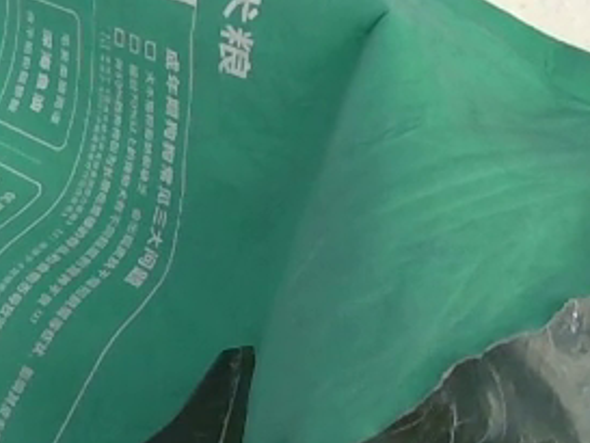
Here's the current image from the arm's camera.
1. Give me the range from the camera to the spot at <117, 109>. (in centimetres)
14.8 centimetres
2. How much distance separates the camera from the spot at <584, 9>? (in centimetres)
61.0 centimetres
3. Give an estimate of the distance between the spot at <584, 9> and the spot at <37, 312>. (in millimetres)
553 millimetres
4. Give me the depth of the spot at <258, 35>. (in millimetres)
130 millimetres
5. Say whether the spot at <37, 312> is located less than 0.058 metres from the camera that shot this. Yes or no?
no
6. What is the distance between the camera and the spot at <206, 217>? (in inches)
5.3 inches
